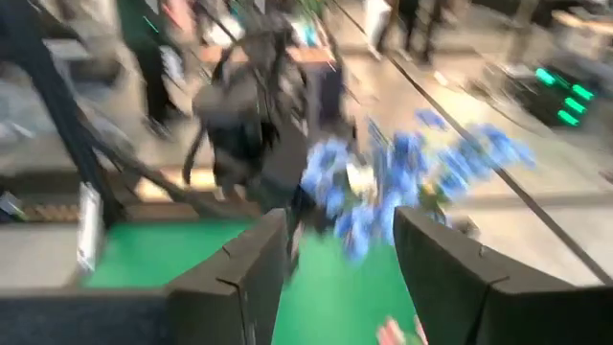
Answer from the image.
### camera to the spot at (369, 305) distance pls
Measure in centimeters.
54.1 cm.

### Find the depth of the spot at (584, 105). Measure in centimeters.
261.3 cm.

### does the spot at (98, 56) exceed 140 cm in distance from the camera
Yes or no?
Yes.

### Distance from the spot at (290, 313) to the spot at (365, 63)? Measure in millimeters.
4104 mm.

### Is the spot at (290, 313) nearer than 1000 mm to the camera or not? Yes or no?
Yes.

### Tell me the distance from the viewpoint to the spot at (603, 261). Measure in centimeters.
161.4 cm.

